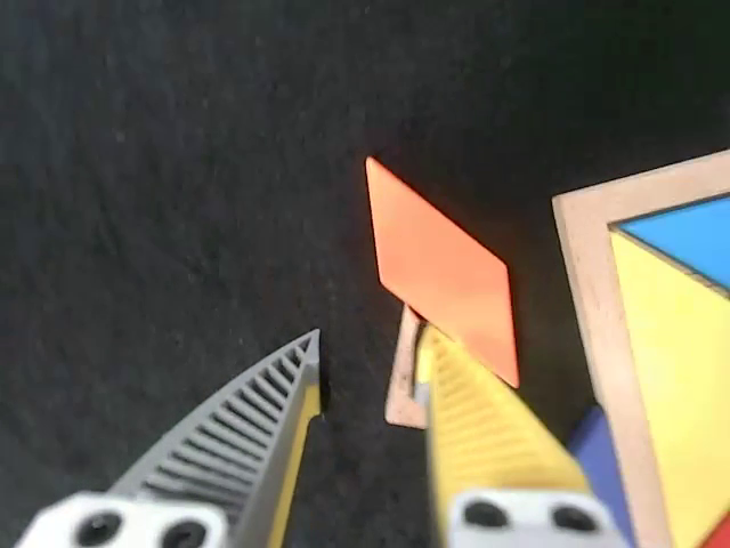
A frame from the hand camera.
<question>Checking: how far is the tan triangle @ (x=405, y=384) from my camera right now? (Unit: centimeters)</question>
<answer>About 14.7 cm.</answer>
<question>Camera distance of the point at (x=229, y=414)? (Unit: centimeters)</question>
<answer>About 9.8 cm.</answer>
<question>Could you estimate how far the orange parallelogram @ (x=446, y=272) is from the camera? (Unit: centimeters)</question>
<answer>About 14.1 cm.</answer>
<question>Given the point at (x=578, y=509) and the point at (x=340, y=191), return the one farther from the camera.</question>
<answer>The point at (x=340, y=191).</answer>
